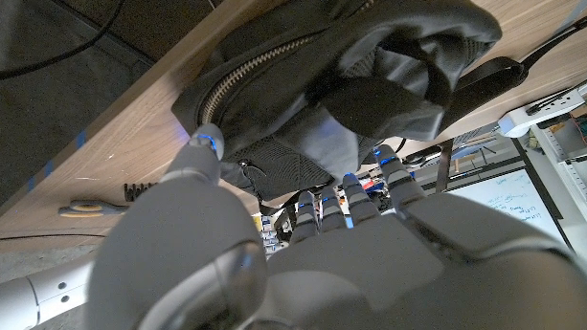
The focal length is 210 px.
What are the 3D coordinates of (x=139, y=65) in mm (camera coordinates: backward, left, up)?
(-1206, 868, 512)

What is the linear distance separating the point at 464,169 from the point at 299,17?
2328 mm

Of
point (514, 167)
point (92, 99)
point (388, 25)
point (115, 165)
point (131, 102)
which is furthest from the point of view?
point (514, 167)

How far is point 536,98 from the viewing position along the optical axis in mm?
595

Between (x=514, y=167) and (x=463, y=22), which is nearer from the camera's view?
(x=463, y=22)

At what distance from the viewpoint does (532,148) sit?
5.959ft

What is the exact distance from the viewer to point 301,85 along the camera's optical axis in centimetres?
13.5

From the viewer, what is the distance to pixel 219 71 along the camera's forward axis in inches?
6.55

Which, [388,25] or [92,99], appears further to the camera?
[92,99]

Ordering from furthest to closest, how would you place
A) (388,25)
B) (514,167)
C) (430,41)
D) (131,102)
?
1. (514,167)
2. (131,102)
3. (430,41)
4. (388,25)

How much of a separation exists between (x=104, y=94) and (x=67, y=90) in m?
0.131

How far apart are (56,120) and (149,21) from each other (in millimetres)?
629

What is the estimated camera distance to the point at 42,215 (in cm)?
44.1

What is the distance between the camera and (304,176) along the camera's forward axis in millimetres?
439

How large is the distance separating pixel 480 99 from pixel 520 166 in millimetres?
2046

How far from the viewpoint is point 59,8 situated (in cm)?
97.3

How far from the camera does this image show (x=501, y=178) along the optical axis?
1788 millimetres

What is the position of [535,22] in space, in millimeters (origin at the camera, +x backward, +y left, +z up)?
(-310, -334, 180)

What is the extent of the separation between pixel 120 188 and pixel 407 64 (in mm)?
527

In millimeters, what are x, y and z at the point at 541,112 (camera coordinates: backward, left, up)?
(-605, -682, 132)

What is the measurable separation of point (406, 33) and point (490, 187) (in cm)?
231.0

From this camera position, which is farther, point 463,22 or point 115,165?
point 115,165

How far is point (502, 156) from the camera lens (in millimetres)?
1877
